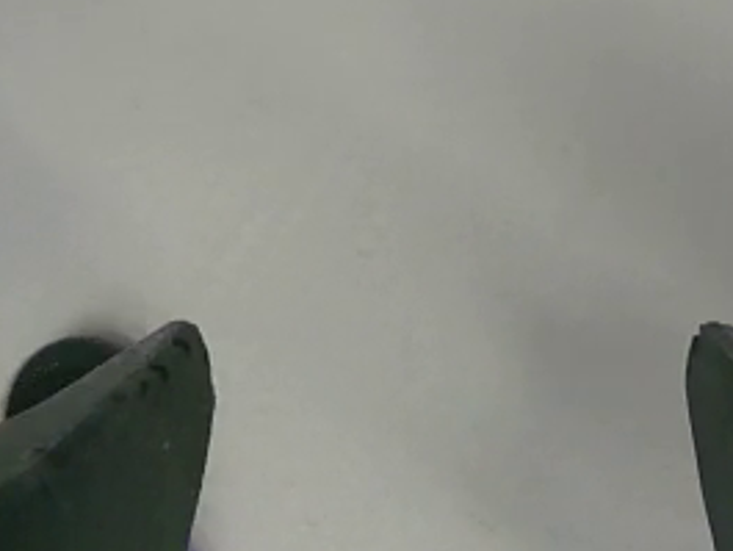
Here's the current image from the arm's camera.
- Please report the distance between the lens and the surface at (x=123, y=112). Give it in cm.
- About 35.4 centimeters.
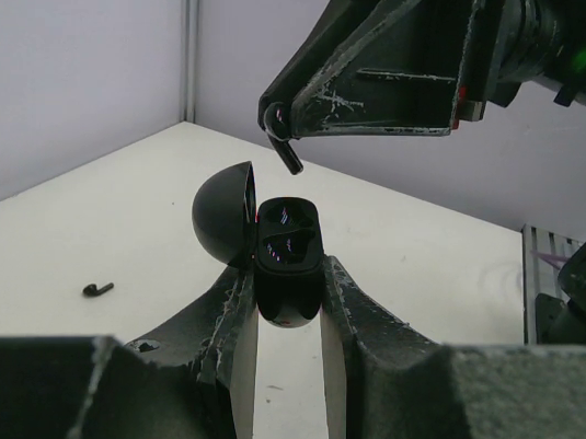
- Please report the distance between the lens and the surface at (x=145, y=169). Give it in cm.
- About 73.1 centimeters.
